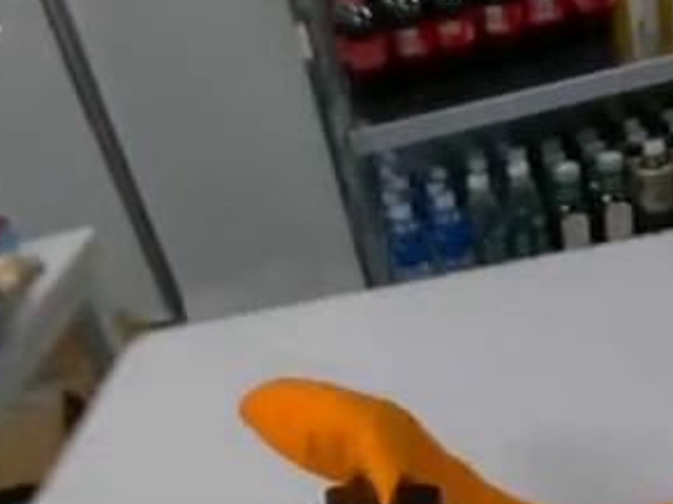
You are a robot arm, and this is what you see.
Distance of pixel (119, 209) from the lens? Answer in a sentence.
The estimated depth of pixel (119, 209) from the camera is 200.6 cm.
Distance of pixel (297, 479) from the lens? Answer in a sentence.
The estimated depth of pixel (297, 479) from the camera is 46.1 cm.
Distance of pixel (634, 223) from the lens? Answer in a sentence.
The estimated depth of pixel (634, 223) from the camera is 133.8 cm.
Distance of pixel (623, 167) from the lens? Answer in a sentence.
The estimated depth of pixel (623, 167) from the camera is 130.6 cm.
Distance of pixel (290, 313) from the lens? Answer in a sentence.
The estimated depth of pixel (290, 313) from the camera is 64.9 cm.
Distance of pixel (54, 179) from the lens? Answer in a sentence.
The estimated depth of pixel (54, 179) from the camera is 197.8 cm.
